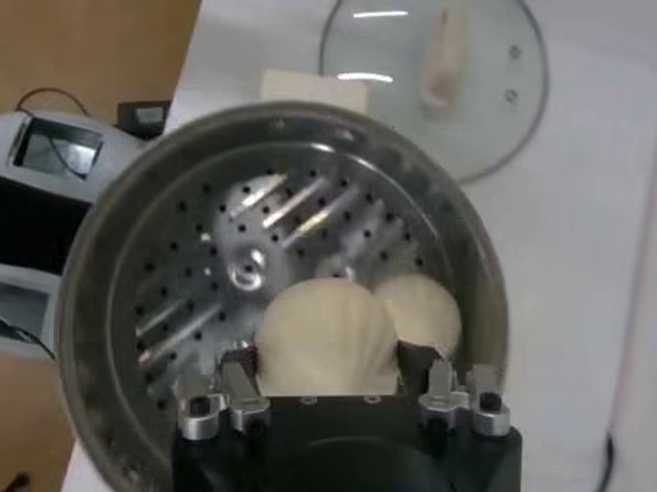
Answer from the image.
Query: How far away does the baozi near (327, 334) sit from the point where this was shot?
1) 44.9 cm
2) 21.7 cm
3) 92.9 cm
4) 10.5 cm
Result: 2) 21.7 cm
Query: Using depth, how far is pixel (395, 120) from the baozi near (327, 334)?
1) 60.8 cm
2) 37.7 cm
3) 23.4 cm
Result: 2) 37.7 cm
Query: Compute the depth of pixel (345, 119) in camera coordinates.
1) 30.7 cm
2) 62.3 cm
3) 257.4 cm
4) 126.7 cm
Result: 1) 30.7 cm
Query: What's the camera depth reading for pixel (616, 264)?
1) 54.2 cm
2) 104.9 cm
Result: 1) 54.2 cm
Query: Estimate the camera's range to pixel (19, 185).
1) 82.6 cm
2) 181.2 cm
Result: 1) 82.6 cm
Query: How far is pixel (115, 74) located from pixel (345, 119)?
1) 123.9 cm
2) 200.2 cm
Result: 1) 123.9 cm
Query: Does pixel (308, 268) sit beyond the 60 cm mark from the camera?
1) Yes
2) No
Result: 2) No
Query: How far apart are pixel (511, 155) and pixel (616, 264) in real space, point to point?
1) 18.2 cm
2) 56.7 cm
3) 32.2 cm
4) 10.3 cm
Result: 1) 18.2 cm
